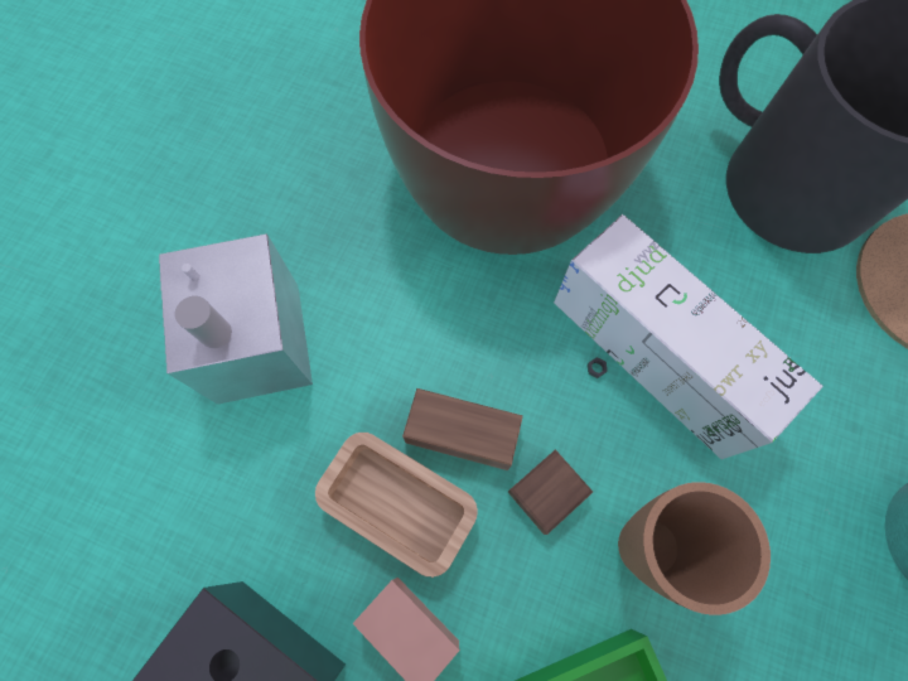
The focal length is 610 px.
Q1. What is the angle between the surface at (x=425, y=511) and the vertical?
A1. 90°

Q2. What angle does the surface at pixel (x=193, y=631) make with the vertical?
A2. 90°

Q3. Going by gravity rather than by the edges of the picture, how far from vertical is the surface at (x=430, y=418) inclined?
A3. 90°

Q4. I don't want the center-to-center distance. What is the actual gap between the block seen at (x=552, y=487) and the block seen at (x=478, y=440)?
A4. 0.8 centimetres

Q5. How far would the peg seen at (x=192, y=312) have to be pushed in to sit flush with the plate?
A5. 2.6 centimetres

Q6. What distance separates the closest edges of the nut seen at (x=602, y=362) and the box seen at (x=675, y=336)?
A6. 0.6 centimetres

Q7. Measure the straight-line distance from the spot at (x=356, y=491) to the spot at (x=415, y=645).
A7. 8.0 centimetres

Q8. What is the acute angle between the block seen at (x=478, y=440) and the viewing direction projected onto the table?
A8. 75°

